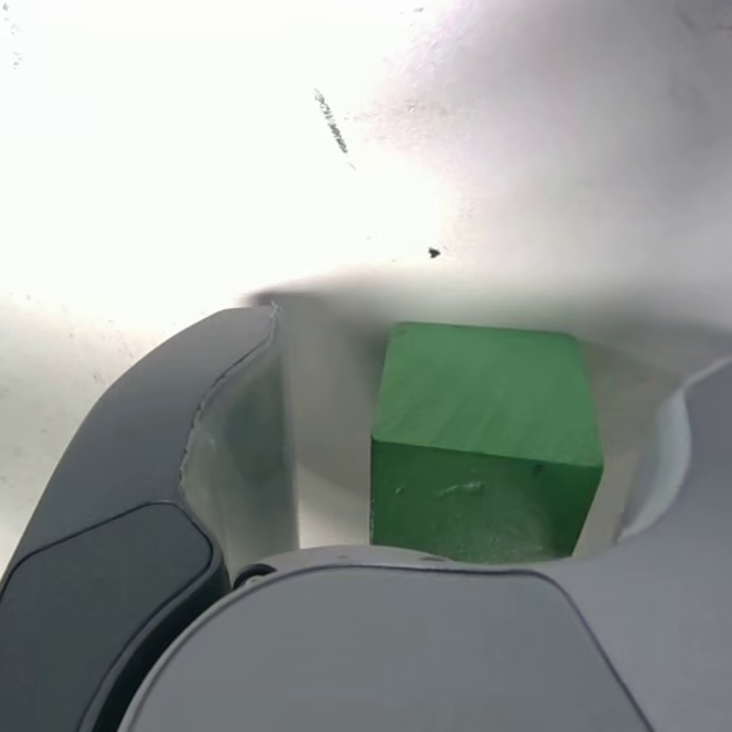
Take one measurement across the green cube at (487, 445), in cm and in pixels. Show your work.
Actual size ≈ 3.9 cm
Edges: (371, 437), (600, 453)
Apparent size = √((600 - 371)² + (453 - 437)²) = 230 px
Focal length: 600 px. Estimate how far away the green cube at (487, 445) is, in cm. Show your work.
Distance = focal length × actual size / apparent size = 600 × 3.9 / 230 = 10.2 cm
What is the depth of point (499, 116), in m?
0.106
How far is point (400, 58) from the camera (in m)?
0.104
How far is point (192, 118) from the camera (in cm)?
12.1
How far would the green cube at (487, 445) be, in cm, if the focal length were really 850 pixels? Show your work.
Distance = focal length × actual size / apparent size = 850 × 3.9 / 230 = 14.4 cm
